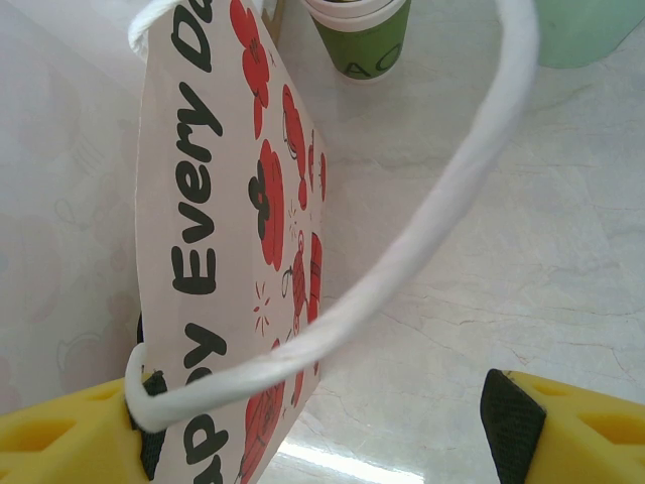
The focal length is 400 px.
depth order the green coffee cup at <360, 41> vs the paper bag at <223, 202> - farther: green coffee cup
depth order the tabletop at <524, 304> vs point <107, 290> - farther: tabletop at <524, 304>
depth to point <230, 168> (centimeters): 12
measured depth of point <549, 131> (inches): 13
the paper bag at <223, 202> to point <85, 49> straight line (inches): 7
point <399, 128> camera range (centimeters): 36
